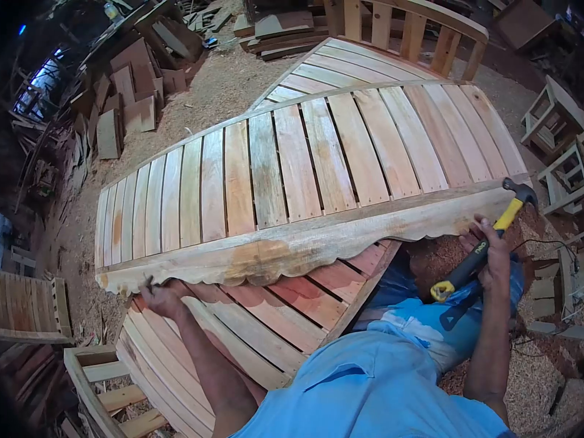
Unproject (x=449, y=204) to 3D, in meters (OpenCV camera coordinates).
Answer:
(0.356, -0.037, 0.417)

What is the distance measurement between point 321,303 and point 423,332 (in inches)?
10.23

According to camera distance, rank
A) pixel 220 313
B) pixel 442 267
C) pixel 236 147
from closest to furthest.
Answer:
pixel 220 313 < pixel 236 147 < pixel 442 267

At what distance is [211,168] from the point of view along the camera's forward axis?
1.926ft

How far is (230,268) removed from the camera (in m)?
0.502

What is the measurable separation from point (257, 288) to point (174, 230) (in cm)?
28.6

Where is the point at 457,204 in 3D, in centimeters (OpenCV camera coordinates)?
(37.8, -3.5, 41.0)

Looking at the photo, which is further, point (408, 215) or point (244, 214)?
point (244, 214)

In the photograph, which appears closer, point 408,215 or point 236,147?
point 408,215

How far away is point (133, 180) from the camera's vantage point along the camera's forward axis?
2.224ft

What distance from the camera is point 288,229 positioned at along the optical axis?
0.492 meters

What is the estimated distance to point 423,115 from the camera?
0.476m

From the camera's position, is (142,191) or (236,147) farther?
(142,191)

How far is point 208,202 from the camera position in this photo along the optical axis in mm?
558

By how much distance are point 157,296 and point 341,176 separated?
511mm

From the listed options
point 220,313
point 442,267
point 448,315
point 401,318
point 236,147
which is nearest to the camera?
point 448,315

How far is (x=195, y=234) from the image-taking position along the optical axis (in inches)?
21.50

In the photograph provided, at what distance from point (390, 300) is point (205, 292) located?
1.618 feet

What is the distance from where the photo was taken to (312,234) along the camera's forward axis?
1.561 feet

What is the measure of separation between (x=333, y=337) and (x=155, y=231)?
1.883 feet

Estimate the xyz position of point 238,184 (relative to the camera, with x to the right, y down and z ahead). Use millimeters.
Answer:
(-134, -86, 550)

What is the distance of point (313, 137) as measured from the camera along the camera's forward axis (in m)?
0.532

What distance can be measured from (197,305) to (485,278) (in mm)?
693
